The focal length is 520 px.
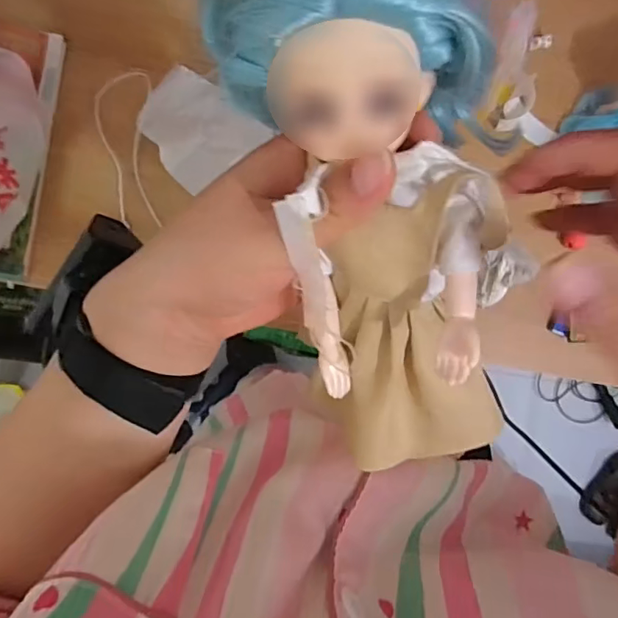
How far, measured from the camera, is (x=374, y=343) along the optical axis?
0.774 ft

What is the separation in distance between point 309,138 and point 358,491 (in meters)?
0.190

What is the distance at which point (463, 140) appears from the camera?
0.214 metres

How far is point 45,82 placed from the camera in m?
0.631

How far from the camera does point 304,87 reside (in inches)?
6.56

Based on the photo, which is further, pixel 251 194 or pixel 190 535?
pixel 190 535

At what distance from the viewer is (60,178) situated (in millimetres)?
657

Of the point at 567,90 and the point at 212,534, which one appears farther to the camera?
the point at 567,90

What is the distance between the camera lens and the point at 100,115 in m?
0.630

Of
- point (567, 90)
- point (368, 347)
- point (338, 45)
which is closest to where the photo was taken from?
point (338, 45)

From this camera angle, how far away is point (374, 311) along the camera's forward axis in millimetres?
229

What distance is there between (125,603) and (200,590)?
0.107 ft

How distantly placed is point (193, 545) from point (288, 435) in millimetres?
89

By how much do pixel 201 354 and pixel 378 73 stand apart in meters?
0.153

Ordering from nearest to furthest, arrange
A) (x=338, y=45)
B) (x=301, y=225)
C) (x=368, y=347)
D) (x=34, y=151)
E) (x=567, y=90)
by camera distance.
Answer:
(x=338, y=45) < (x=301, y=225) < (x=368, y=347) < (x=34, y=151) < (x=567, y=90)

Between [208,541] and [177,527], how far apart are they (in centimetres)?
1.6

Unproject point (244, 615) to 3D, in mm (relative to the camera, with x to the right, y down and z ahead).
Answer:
(-25, 118, 210)

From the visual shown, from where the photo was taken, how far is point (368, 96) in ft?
0.561

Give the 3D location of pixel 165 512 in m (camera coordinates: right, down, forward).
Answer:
(-0.065, 0.092, 0.245)

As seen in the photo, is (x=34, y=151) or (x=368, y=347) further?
(x=34, y=151)

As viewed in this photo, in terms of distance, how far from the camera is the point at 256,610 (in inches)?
8.39

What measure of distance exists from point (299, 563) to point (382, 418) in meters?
0.077

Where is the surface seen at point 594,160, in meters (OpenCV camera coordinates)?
(0.108, -0.057, 0.193)
